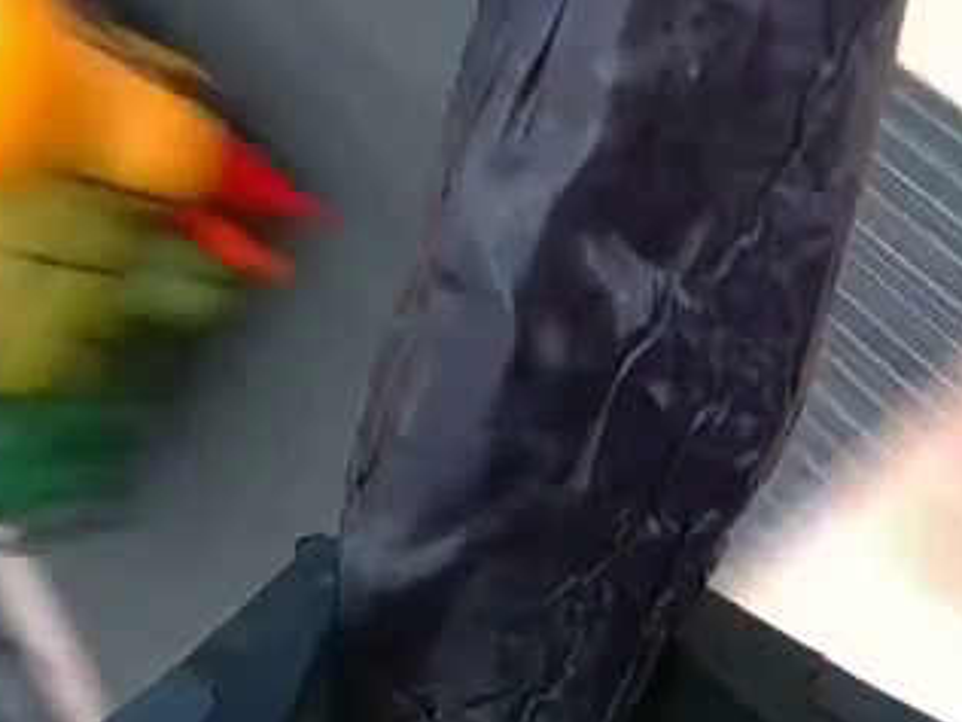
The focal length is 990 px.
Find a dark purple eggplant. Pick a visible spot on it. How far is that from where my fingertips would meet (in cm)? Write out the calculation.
Where the fingertips would meet: at (480, 576), depth: about 10.9 cm
Dark purple eggplant: at (674, 80), depth: about 6.2 cm
Forward = object depth - fingertip depth = 6.2 - 10.9 = -4.7 cm
Right of the fingertips: about 0.8 cm
Down from the fingertips: about -3.9 cm
Distance = sqrt(forward^2 + right^2 + down^2) = sqrt((-4.7)^2 + 0.8^2 + (-3.9)^2) = 6.2 cm
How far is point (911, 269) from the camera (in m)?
0.24
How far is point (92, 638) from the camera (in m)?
0.41
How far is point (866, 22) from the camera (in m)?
0.06
